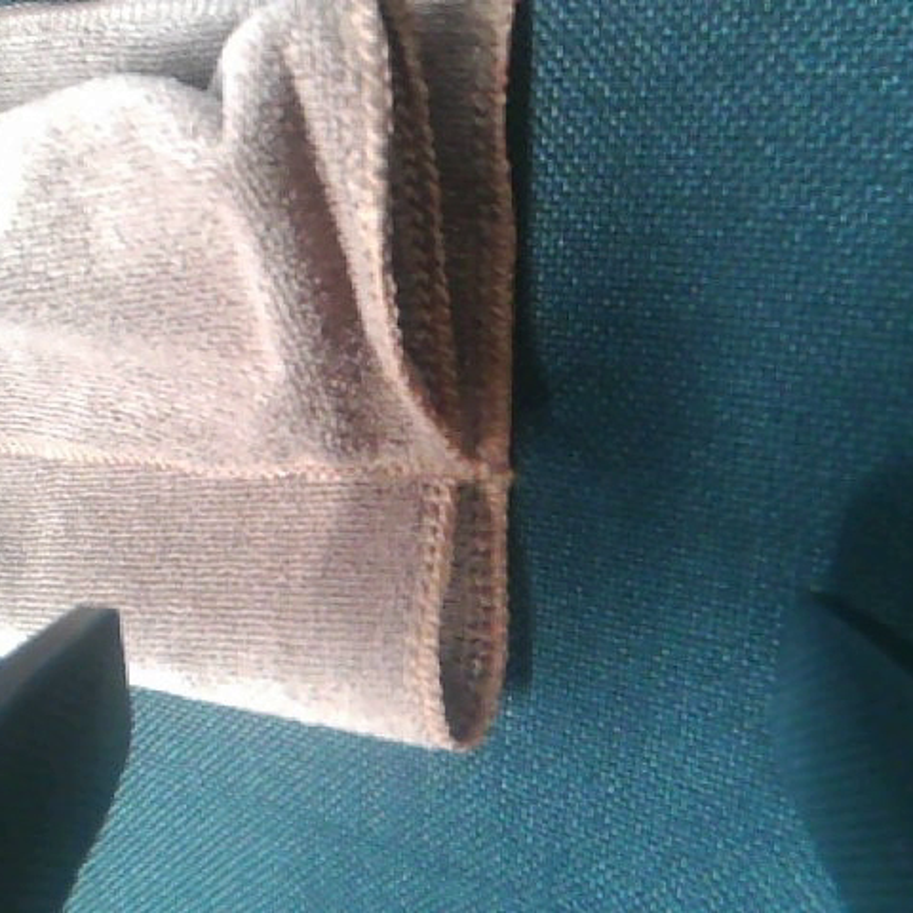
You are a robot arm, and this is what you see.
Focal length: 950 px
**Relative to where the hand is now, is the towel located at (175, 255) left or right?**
left

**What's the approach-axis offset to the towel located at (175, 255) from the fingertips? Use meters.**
approx. 0.030m

